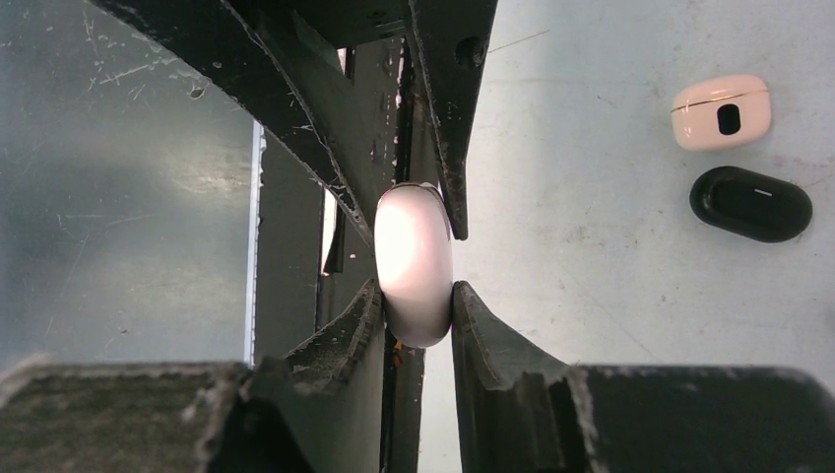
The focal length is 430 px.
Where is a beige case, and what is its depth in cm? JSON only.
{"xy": [740, 91], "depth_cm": 25.7}
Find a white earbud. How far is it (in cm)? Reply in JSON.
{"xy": [413, 238], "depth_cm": 12.4}
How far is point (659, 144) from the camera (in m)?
0.291
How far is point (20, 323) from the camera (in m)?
0.436
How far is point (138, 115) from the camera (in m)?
0.389
